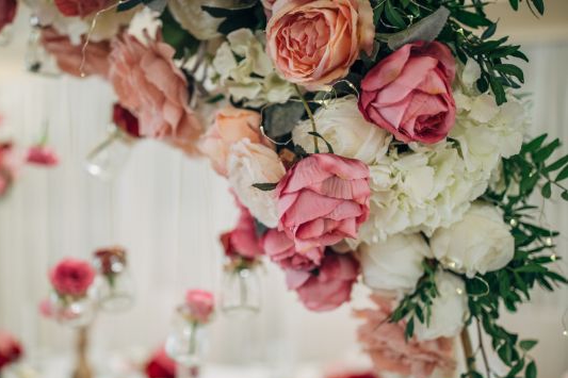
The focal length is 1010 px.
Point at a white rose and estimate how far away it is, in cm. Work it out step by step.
Pixel: (344, 132)
Opposite edges: (297, 124), (389, 143)
Size in pixels = √((389 - 297)² + (143 - 124)²) = 94 px
True size ≈ 8.4 cm
Depth = focal length · true size / size in pixels = 1010 · 8.4 / 94 = 90.3 cm
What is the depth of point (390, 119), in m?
0.871
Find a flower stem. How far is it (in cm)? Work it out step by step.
Pixel: (309, 115)
Opposite edges: (294, 83), (318, 151)
Size in pixels = √((318 - 294)² + (151 - 83)²) = 72 px
True size ≈ 6.4 cm
Depth = focal length · true size / size in pixels = 1010 · 6.4 / 72 = 89.8 cm
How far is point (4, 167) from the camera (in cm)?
206.6
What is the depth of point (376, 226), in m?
0.935
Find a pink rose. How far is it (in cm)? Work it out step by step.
Pixel: (152, 89)
Opposite edges: (118, 35), (191, 151)
Size in pixels = √((191 - 118)² + (151 - 35)²) = 137 px
True size ≈ 14.1 cm
Depth = focal length · true size / size in pixels = 1010 · 14.1 / 137 = 103.9 cm
